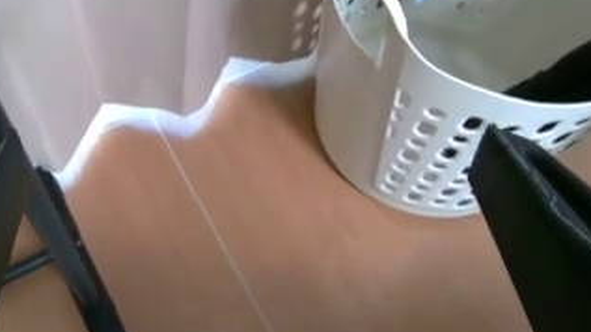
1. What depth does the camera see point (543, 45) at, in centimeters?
around 89.7 centimeters
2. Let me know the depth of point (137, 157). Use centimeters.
around 84.5 centimeters
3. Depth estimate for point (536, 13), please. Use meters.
around 0.895 meters
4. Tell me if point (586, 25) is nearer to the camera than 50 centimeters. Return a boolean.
false
